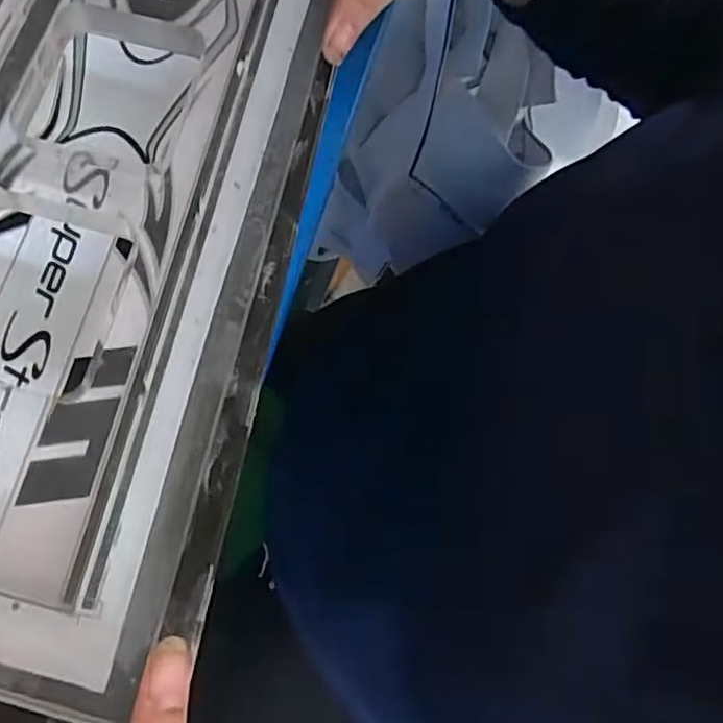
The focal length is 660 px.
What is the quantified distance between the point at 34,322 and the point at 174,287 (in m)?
0.057

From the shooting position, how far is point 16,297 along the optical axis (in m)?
0.224

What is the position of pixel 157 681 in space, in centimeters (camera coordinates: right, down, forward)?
(-5.9, 8.9, 18.7)

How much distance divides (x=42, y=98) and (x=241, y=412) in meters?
0.147

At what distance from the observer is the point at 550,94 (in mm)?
501

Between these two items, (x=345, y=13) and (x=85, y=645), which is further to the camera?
(x=345, y=13)

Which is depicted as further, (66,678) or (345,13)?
(345,13)

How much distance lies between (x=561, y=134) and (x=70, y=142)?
0.422m

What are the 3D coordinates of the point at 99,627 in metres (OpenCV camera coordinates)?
(-0.080, 0.079, 0.197)

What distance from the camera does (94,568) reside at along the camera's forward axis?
200 mm

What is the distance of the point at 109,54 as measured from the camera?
0.256 m

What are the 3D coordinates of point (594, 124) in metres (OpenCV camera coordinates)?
(0.179, -0.193, 0.545)

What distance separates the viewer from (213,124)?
0.817 ft

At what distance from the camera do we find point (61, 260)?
0.231 metres

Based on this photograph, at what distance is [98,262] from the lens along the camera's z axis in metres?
0.233

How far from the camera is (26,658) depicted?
19.0 cm

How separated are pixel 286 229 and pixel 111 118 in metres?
0.088

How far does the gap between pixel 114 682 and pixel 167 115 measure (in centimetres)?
20.5

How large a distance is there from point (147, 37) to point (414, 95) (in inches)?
12.00

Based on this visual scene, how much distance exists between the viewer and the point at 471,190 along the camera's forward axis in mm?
533
